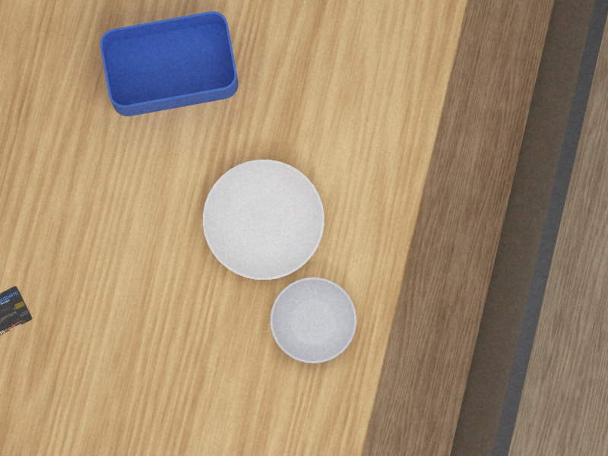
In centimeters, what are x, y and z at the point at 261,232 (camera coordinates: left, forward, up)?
(6.1, 333.4, -0.6)

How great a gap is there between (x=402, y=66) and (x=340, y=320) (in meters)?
0.38

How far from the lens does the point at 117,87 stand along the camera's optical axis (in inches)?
132.46

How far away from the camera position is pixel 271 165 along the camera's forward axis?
332.2 cm

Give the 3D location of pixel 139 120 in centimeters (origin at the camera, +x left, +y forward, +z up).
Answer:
(23.5, 336.1, 15.3)

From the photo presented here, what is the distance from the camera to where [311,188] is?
3.31 m

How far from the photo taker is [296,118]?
3360 millimetres

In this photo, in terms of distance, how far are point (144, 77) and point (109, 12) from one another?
10.9cm

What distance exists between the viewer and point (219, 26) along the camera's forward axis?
11.077ft

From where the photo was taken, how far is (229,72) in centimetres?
336.7

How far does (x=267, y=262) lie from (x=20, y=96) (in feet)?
1.40

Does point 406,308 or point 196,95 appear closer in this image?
point 196,95

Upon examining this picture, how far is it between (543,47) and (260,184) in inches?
43.44

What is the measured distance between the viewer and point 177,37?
11.070ft

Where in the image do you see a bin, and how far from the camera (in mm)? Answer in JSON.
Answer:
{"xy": [169, 64], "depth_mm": 3369}

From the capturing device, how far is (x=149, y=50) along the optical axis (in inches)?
132.74
